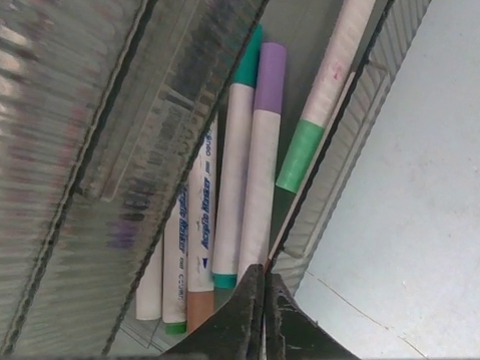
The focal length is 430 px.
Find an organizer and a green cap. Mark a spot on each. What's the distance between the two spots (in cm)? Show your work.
Organizer: pixel (29, 150), depth ~ 9.6 cm
Green cap: pixel (307, 137), depth ~ 18.7 cm
Difference across the image ~ 7.3 cm
Depth difference = 18.7 - 9.6 = 9.1 cm
Straight-line distance = sqrt(difference across the image**2 + depth difference**2) = sqrt(7.3**2 + 9.1**2) = 11.7 cm
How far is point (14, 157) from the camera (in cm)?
9.3
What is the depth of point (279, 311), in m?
0.105
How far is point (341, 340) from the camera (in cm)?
19.8
